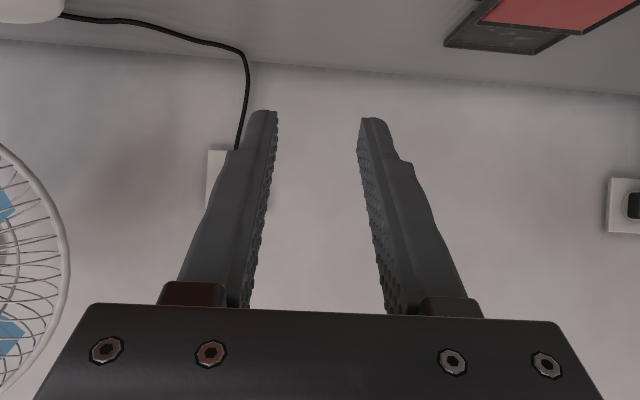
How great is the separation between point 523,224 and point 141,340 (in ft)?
2.02

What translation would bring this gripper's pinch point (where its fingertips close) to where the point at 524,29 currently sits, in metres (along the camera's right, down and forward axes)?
(0.194, -0.131, 0.190)

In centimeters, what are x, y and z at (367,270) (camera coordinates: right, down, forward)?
(7.0, 10.4, 55.3)

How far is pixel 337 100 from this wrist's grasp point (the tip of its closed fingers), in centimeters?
39.8

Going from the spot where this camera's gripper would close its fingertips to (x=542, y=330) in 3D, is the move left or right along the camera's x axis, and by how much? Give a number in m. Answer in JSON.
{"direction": "right", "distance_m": 0.039}

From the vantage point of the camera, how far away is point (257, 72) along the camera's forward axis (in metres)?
0.54

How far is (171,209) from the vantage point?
0.53 m

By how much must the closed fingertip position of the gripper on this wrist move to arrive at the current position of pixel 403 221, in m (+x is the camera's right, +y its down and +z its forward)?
(0.024, 0.036, -0.063)

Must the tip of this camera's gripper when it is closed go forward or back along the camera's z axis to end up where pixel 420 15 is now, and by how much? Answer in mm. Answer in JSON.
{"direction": "forward", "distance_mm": 207}

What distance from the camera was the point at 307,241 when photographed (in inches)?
21.48

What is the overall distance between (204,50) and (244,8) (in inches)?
5.68

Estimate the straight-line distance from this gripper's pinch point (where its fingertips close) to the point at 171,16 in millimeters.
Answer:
336

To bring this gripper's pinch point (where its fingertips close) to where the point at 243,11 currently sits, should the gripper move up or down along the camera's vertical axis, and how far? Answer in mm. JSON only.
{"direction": "up", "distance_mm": 163}

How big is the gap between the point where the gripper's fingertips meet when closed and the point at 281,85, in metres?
0.40

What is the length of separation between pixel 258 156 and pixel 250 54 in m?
0.43

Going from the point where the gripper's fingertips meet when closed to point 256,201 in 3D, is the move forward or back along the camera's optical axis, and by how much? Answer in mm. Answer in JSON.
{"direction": "back", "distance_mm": 59}

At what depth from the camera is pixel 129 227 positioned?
0.53 metres

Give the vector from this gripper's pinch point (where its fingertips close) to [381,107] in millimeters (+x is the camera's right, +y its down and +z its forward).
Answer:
(91, -105, 386)

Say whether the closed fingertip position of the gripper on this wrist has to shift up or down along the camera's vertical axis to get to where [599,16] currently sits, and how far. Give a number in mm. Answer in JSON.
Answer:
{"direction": "up", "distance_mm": 129}

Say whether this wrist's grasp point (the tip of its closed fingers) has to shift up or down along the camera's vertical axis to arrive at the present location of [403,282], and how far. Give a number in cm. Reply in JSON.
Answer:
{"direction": "down", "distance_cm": 4.9}
